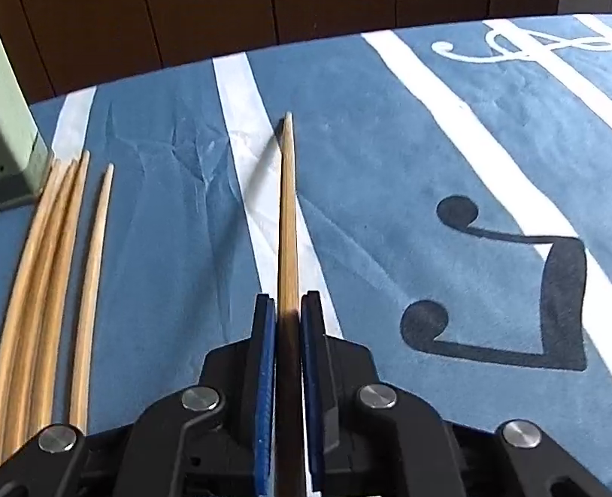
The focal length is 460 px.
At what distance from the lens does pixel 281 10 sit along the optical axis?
1.304 meters

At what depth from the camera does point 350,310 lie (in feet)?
0.645

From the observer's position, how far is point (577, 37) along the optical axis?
36.6 centimetres

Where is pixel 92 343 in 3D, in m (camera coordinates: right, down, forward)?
(-0.096, 0.045, 0.192)

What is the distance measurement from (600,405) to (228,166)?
0.230 meters

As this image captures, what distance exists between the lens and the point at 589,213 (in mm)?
220

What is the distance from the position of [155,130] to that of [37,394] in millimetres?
194

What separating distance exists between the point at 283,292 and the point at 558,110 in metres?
0.262

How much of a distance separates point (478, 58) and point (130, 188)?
0.284 m

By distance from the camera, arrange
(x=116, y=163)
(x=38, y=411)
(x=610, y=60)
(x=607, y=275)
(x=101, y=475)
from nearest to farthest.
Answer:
1. (x=101, y=475)
2. (x=38, y=411)
3. (x=607, y=275)
4. (x=116, y=163)
5. (x=610, y=60)

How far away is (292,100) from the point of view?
309mm

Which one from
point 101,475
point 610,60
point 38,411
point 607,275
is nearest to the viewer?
point 101,475

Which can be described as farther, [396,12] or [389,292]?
[396,12]

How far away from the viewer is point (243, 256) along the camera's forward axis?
0.221m

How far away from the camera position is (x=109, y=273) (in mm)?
218

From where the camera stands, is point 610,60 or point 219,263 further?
point 610,60

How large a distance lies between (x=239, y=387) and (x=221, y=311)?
113 mm

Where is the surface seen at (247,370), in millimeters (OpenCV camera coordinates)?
(-12, 25, 92)

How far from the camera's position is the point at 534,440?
0.225 ft

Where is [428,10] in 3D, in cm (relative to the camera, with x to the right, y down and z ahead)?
(43.5, -81.2, 141.4)

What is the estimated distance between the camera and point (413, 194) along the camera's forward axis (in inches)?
9.48

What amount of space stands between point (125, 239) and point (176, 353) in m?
0.078

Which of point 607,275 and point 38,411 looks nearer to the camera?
point 38,411
